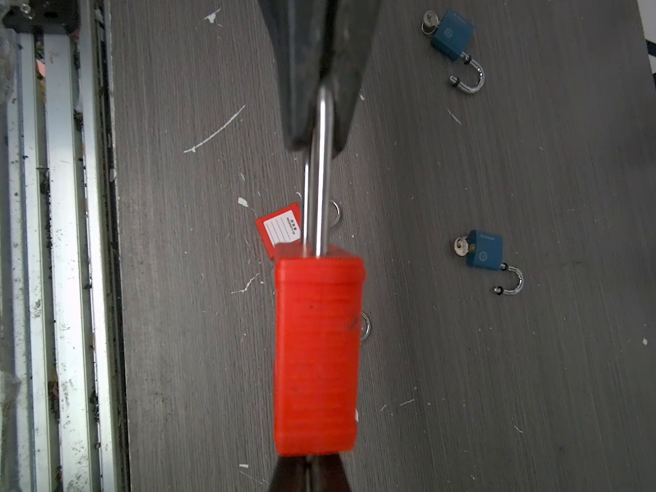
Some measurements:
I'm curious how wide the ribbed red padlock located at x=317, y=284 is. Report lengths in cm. 1.9 centimetres
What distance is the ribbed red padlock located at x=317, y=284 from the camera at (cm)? 6.6 centimetres
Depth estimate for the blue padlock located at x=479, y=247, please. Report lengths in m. 0.331 metres
